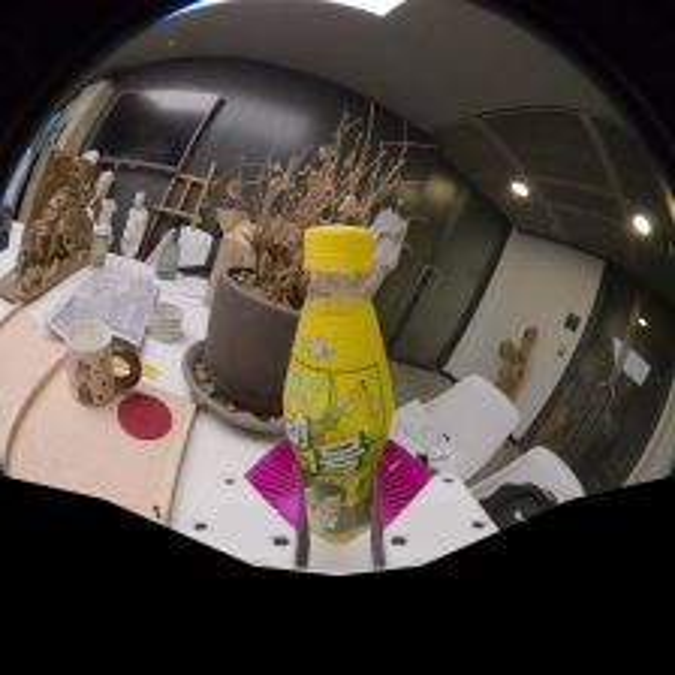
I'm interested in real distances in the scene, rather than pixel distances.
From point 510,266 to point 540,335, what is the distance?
1.194 meters

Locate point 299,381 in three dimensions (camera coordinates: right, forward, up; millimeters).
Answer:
(-15, 102, -17)

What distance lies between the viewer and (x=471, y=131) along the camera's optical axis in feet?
5.369

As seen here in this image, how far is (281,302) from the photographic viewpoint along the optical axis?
0.382 meters

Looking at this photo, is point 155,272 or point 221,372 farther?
point 155,272

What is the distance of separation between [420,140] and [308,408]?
10.331ft

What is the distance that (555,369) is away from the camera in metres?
2.348

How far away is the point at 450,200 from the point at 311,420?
11.500ft

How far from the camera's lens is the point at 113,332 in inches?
13.31

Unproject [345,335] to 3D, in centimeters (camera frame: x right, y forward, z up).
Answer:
(0.3, 9.5, 0.0)

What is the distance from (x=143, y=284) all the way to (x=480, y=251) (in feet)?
12.596

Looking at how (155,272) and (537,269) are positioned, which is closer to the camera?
(155,272)

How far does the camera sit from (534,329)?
249.3cm

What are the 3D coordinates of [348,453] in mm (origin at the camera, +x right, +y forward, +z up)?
(4, 104, -50)

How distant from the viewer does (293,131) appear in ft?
6.099

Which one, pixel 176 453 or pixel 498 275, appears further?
pixel 498 275

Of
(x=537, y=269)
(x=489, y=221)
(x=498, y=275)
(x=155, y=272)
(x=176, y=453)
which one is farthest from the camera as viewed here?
(x=498, y=275)

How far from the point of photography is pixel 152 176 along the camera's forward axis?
5.311 ft

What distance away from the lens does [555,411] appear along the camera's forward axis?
7.235 ft

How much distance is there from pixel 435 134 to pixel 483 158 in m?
0.584

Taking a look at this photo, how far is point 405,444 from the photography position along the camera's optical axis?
98.7 centimetres

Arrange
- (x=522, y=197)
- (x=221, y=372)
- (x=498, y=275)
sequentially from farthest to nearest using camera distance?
(x=498, y=275), (x=522, y=197), (x=221, y=372)

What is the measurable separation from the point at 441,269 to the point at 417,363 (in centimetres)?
138.4
